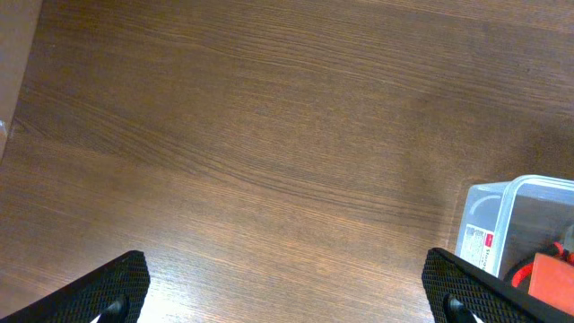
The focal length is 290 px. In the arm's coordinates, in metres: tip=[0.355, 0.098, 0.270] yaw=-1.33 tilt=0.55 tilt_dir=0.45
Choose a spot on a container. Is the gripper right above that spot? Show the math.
Container: at (503, 205)
Spot straight below the gripper: (314, 206)
Error right in the image ≈ 0.173 m
Error up in the image ≈ 0.010 m
Image right, in the arm's axes = (cos(yaw), sin(yaw)) = (cos(-1.33), sin(-1.33)) = (0.238, -0.971)
Image up, in the arm's axes = (-sin(yaw), cos(yaw)) = (0.971, 0.238)
Move = error right · image right + error up · image up = 0.173 · (0.238, -0.971) + 0.010 · (0.971, 0.238) = (0.051, -0.166) m
New position = tip + move = (0.355, 0.098) + (0.051, -0.166) = (0.406, -0.068) m
Distance to move = √(0.051² + (-0.166)²) = 0.174 m
Lined up (within 0.02 m)? 0.174 ≥ 0.02, so no
